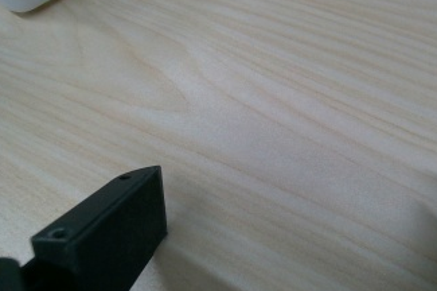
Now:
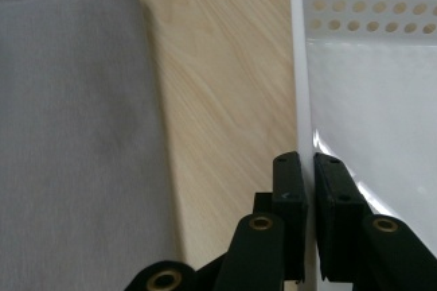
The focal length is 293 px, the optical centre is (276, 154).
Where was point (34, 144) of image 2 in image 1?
out of view
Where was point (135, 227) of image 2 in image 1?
out of view
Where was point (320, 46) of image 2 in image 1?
out of view
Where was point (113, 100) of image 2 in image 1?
out of view
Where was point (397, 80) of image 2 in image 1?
out of view
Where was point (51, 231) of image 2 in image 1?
out of view
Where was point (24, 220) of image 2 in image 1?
out of view
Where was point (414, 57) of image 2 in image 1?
out of view
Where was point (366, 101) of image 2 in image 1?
out of view
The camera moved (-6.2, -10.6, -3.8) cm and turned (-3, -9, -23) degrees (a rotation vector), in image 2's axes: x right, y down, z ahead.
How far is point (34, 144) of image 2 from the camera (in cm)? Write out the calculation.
Same point in image 1: out of view, so can't triangulate
Estimated depth ~ 14.1 cm
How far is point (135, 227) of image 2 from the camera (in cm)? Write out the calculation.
Same point in image 1: out of view, so can't triangulate
Estimated depth ~ 14.7 cm
